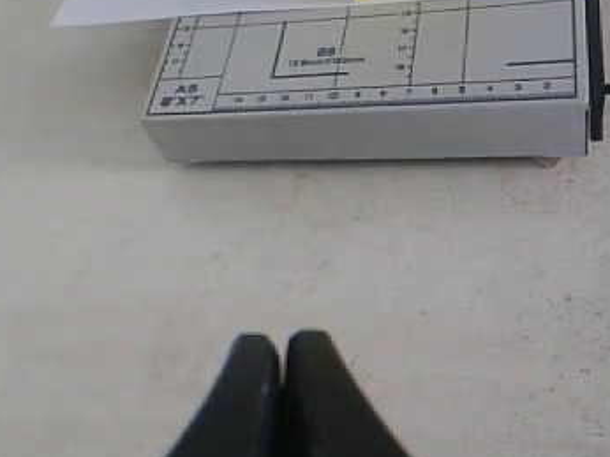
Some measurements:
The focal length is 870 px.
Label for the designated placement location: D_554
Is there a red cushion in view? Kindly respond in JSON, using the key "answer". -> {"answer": "no"}
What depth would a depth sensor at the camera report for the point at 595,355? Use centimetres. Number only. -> 29.9
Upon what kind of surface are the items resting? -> A pale, lightly marked flat surface
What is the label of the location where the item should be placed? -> The designated placement location is labelled D_554.
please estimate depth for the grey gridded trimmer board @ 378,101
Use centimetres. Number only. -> 33.3
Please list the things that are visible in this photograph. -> Paper, gridded trimmer board, dark gripper fingers
